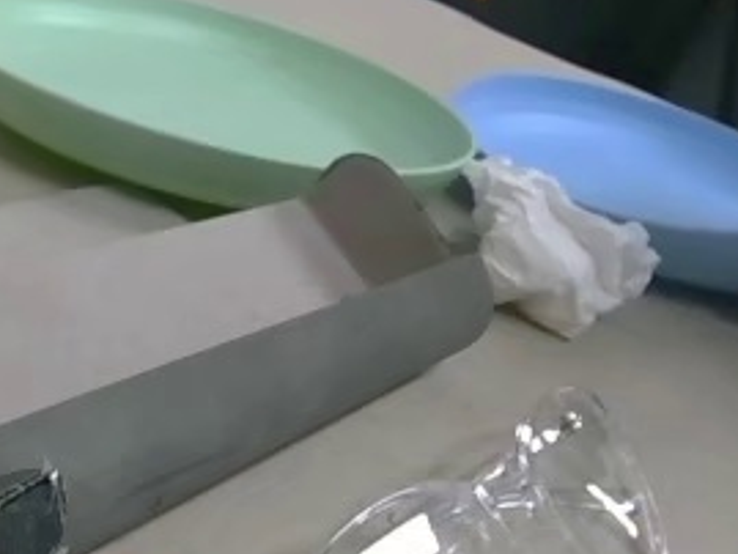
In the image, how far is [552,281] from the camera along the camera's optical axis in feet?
0.959

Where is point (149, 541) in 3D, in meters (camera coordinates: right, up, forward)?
(-0.036, -0.044, 0.173)

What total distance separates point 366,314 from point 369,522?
4.2 cm

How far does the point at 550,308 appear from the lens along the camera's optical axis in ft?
0.976

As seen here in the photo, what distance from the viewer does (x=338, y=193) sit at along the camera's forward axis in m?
0.263

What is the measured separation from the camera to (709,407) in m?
0.288

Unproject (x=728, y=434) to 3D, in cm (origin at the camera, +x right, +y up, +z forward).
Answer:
(9.2, -4.1, 27.5)

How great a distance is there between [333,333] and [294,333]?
0.011 meters

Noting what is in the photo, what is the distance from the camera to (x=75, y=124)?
0.273 m

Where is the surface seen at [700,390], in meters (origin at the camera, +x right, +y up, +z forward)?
(0.091, -0.032, 0.295)

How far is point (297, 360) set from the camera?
197 mm

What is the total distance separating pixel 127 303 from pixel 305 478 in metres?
0.048

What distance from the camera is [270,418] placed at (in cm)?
19.1

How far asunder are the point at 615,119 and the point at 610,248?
9.89 inches

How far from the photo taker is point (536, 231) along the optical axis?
29.5 cm

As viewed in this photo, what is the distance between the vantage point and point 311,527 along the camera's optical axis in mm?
188

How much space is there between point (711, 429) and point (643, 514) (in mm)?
62

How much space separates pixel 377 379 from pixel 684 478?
0.254 ft
